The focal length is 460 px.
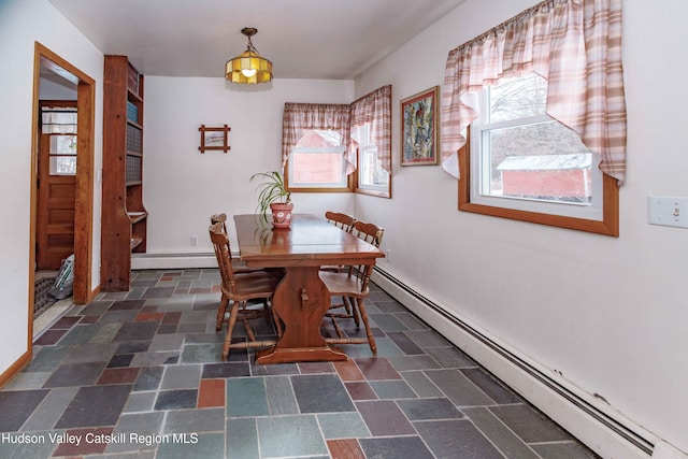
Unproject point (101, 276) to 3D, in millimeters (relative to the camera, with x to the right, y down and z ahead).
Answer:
(-2277, 444, 4281)

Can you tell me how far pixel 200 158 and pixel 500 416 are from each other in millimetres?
4484

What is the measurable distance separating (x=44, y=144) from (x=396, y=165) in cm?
388

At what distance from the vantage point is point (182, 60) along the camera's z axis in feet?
15.1

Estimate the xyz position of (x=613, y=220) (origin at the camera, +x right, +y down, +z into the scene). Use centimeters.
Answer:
(106, -3, 180)

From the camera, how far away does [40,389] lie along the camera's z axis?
2.31m

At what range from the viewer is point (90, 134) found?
3.83 m

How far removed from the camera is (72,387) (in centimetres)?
233

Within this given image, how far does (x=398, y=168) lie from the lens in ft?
14.0

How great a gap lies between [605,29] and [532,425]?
66.0 inches

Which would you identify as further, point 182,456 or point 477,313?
point 477,313

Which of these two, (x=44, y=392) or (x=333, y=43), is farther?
(x=333, y=43)

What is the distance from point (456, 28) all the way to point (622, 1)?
147cm

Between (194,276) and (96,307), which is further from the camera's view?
(194,276)

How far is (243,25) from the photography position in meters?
3.51

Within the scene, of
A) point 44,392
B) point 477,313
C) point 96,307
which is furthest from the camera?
point 96,307

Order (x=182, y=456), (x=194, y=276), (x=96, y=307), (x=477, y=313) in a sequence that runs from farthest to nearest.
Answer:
(x=194, y=276) → (x=96, y=307) → (x=477, y=313) → (x=182, y=456)

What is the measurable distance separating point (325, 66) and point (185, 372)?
352 centimetres

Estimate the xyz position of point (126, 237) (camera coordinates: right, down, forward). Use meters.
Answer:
(-2.06, 0.07, 4.31)

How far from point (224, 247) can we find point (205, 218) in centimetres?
305

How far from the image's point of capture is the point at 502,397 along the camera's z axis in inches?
90.4

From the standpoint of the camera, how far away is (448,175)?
3.24m

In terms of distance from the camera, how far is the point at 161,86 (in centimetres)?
529
